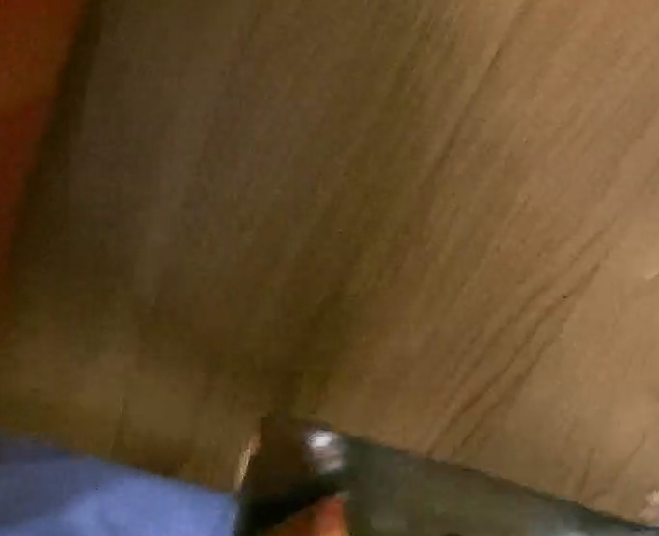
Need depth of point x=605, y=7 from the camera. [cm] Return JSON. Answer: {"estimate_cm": 25.8}
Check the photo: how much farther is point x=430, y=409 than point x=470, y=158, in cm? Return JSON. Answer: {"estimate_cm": 5.7}
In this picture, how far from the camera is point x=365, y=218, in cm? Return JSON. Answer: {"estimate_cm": 29.9}
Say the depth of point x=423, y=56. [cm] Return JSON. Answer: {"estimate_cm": 26.9}
